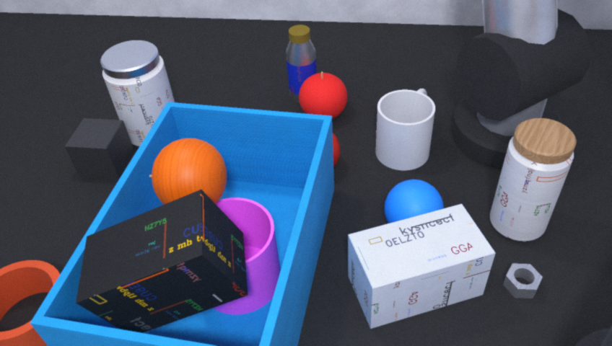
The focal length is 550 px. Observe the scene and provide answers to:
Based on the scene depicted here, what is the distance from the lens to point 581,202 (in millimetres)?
665

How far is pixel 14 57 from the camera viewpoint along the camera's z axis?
98.1 centimetres

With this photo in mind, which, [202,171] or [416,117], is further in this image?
[416,117]

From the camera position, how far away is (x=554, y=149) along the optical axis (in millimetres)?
537

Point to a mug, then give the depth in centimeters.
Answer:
(404, 138), 68.3 centimeters

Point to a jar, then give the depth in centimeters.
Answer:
(136, 85), 70.5 centimeters

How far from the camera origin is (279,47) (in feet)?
3.128

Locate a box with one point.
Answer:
[163,265]

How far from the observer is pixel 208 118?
2.141ft

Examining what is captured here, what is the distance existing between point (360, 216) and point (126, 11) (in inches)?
26.90

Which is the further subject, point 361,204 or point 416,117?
point 416,117

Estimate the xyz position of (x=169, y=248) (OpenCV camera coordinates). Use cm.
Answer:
(-10.9, 6.1, 44.1)

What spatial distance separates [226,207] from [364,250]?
156 mm

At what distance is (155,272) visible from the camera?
0.433m

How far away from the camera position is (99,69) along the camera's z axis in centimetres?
93.7

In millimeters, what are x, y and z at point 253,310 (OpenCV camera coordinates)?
(-55, 145, 580)

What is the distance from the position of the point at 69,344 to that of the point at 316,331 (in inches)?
9.19

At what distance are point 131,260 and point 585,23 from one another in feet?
2.814

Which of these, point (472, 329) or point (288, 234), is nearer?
point (472, 329)

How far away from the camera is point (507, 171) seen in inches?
22.82
